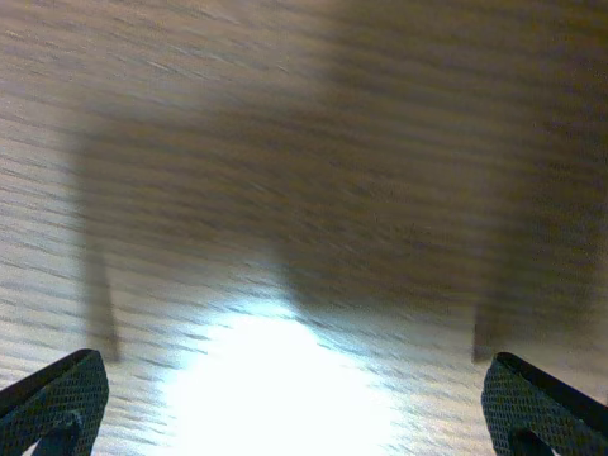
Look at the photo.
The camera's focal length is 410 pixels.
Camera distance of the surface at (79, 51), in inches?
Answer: I'd estimate 3.3 inches.
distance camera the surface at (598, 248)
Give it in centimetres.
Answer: Maybe 9.7 centimetres.
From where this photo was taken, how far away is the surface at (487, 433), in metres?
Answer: Close to 0.109 metres.
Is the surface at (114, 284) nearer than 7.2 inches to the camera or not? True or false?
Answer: True
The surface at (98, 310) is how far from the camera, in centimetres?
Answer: Somewhere near 9.7 centimetres.
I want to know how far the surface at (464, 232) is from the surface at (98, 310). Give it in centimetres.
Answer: I get 8.8 centimetres.
